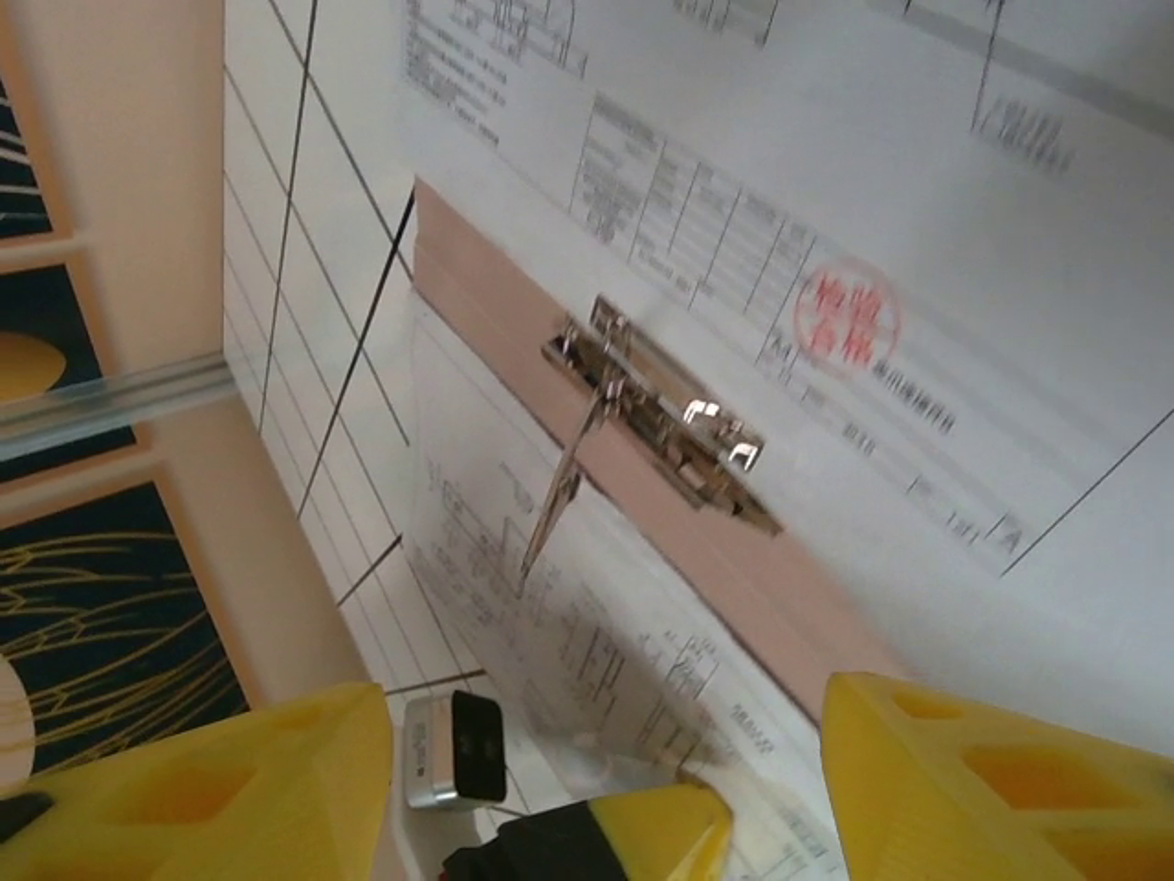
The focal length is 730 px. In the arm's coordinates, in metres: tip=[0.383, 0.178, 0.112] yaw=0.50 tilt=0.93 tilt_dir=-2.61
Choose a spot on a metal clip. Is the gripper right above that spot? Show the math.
Metal clip: at (699, 445)
Going straight down, the gripper lands at: (988, 479)
Gap right in the image ≈ -0.077 m
Gap up in the image ≈ -0.023 m (measured in the arm's xy plane; from this camera angle, the point appears above the landing spot)
Image right, in the arm's axes = (cos(yaw), sin(yaw)) = (cos(0.50), sin(0.50)) = (0.878, 0.479)
Image up, in the arm's axes = (-sin(yaw), cos(yaw)) = (-0.479, 0.878)
Move = gap right × image right + gap up × image up = -0.077 × (0.878, 0.479) + (-0.023) × (-0.479, 0.878) = (-0.057, -0.057) m
Target = tip + move = (0.383, 0.178) + (-0.057, -0.057) = (0.326, 0.121) m
Distance to move = √((-0.057)² + (-0.057)²) = 0.081 m
Lined up (within 0.02 m)? 0.081 ≥ 0.02, so no
